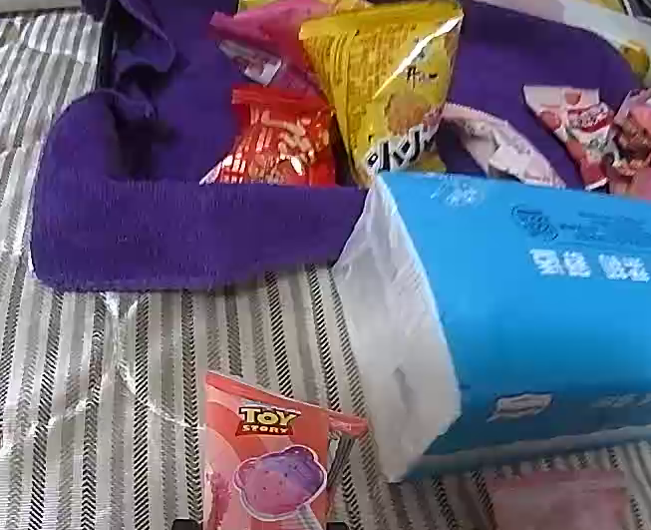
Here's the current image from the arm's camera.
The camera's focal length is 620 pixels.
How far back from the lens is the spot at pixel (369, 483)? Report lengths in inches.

Around 7 in

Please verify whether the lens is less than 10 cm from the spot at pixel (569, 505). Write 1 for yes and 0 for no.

0

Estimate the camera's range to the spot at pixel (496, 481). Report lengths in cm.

Around 18 cm

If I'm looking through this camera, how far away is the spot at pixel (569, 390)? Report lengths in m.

Around 0.16 m

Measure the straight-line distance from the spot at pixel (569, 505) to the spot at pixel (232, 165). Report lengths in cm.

Around 17 cm

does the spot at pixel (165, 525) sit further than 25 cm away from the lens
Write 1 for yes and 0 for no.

0

